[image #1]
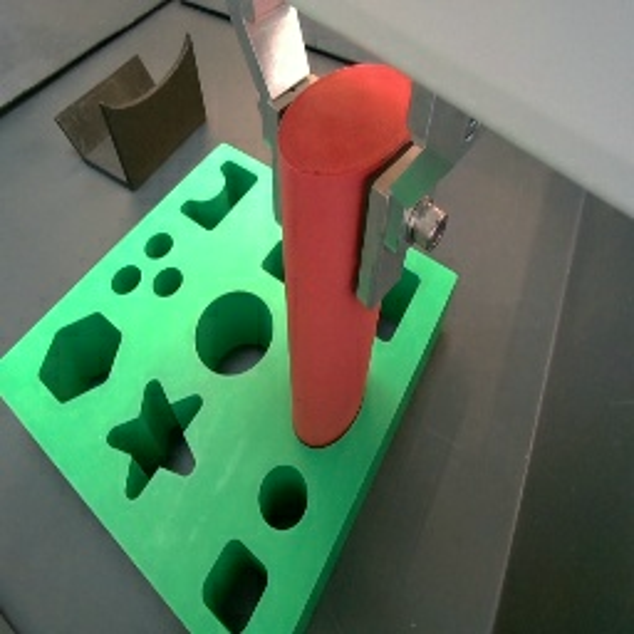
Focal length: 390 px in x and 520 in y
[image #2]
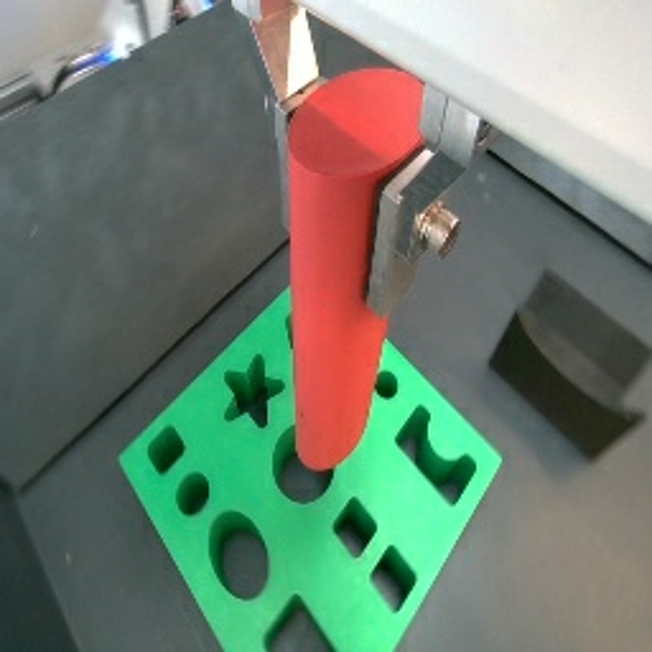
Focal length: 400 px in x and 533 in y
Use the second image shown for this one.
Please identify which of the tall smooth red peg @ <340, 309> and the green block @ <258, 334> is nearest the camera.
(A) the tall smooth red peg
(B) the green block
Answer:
(A) the tall smooth red peg
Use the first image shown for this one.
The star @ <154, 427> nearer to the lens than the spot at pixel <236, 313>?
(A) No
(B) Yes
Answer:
(B) Yes
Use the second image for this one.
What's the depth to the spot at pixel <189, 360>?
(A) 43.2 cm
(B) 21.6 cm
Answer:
(A) 43.2 cm
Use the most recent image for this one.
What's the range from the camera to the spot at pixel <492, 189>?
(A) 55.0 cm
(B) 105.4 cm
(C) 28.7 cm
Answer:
(A) 55.0 cm
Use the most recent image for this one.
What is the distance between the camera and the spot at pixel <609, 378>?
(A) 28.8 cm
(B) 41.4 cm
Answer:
(B) 41.4 cm
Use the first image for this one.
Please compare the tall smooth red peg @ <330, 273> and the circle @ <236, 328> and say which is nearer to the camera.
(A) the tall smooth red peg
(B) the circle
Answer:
(A) the tall smooth red peg
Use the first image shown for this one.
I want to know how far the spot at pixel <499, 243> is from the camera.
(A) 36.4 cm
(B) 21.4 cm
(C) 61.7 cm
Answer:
(A) 36.4 cm
